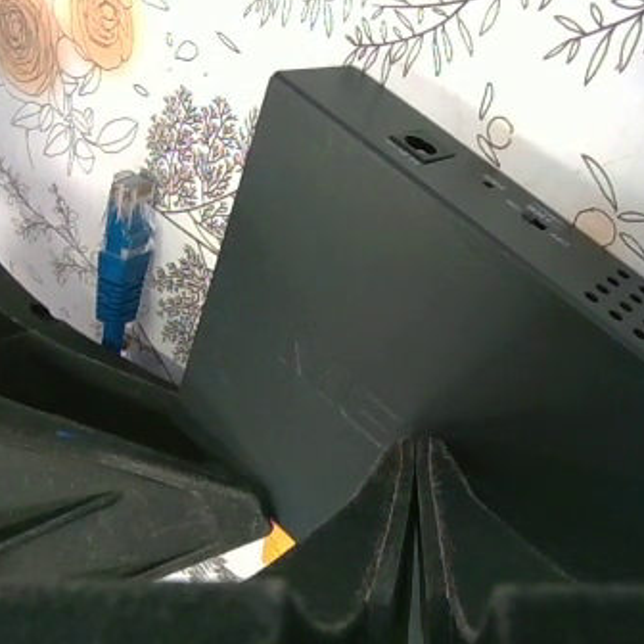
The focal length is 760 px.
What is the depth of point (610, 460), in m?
0.130
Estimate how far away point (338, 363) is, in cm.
15.9
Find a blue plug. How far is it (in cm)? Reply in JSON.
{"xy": [123, 265], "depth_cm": 21.6}
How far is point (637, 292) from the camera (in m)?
0.134
